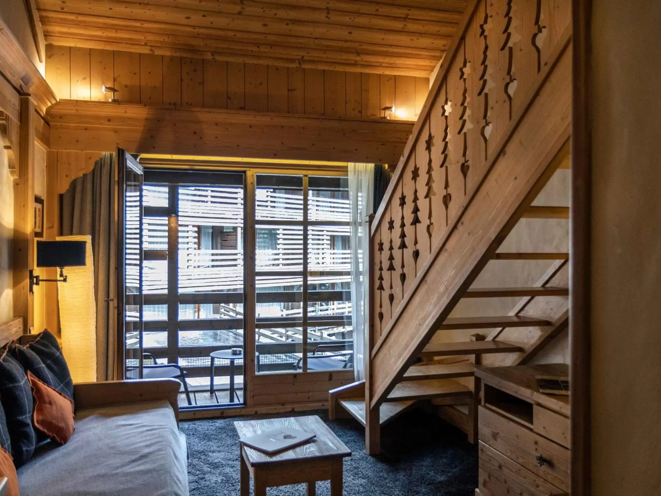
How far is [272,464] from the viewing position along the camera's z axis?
223 cm

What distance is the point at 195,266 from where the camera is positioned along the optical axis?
4.79 metres

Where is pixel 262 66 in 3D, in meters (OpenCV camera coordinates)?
(-0.61, -1.62, 4.34)

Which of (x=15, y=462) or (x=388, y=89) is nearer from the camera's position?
(x=15, y=462)

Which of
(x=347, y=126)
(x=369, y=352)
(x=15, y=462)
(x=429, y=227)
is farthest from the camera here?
(x=347, y=126)

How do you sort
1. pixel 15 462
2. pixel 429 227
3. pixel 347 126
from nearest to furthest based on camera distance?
pixel 15 462 < pixel 429 227 < pixel 347 126

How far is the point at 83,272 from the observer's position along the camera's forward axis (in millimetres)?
3411

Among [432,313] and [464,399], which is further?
[464,399]

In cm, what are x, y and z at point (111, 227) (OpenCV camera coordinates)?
(-176, -16, 386)

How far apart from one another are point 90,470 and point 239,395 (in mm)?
2911

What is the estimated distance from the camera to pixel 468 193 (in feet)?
7.71

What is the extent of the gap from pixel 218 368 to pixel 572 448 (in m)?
4.77

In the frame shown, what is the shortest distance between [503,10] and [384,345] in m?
2.14

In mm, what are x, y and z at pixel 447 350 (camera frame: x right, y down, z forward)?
(697, 613, 2931)

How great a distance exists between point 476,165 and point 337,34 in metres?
2.45

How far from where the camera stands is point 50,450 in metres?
2.40

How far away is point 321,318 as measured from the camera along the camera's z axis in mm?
4761

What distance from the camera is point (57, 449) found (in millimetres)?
2411

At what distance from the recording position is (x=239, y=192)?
15.5 ft

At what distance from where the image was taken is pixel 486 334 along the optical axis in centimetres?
359

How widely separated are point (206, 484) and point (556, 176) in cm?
290

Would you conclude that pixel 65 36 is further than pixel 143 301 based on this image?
No

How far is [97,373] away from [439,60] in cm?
406
